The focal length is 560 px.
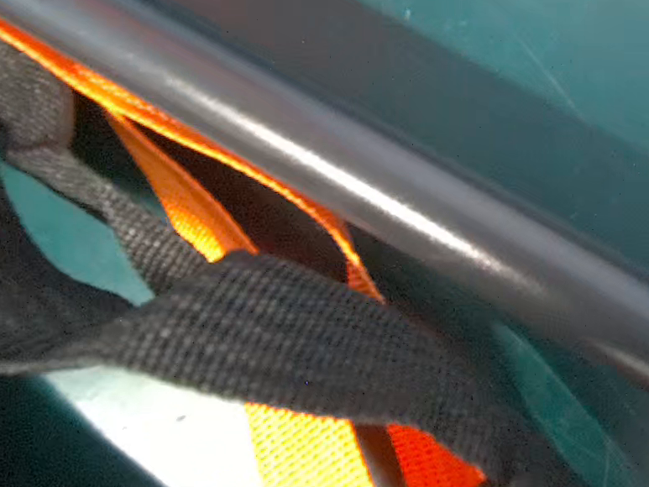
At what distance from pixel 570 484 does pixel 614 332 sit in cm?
4.4

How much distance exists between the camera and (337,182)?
10.3 centimetres

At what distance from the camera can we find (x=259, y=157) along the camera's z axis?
0.358ft

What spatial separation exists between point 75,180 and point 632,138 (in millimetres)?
130

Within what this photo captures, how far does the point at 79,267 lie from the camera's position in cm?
15.6

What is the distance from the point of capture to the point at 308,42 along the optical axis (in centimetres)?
14.4

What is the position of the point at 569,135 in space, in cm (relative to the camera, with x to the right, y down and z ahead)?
(5.8, -2.4, 12.3)

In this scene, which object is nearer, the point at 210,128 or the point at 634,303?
the point at 634,303

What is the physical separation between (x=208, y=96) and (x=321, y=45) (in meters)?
0.043

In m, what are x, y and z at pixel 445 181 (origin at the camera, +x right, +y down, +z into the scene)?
(0.021, -0.010, 0.098)

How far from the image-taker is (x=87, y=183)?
0.150m

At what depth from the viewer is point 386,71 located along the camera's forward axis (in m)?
0.138

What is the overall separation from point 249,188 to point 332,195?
3.8 centimetres

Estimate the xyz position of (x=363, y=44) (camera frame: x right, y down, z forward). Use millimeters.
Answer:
(10, -46, 140)

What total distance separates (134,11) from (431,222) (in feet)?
0.220

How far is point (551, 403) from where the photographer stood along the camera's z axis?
0.123 m

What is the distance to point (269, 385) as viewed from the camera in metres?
0.099

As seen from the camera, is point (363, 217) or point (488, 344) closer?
point (363, 217)

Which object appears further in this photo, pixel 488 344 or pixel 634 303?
pixel 488 344

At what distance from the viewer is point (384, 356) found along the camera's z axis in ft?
0.340

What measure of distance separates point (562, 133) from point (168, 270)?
0.093 metres
